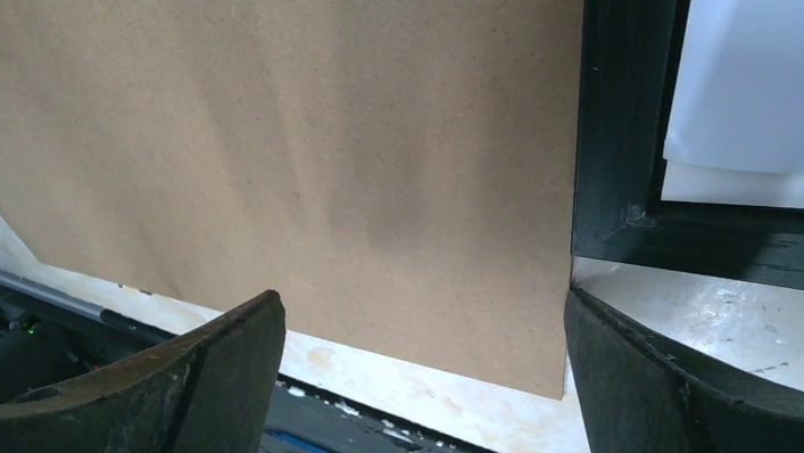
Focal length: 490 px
<question>The board at 296,124: still ahead of the fingertips after they advance 2.5 cm in the direction they face? Reply YES or NO.</question>
<answer>YES.</answer>
<question>Do I correct left or right to get aligned with the board at 296,124? Use a full sentence.</question>
<answer>The lateral correction needed for the board at 296,124 is to the left.</answer>
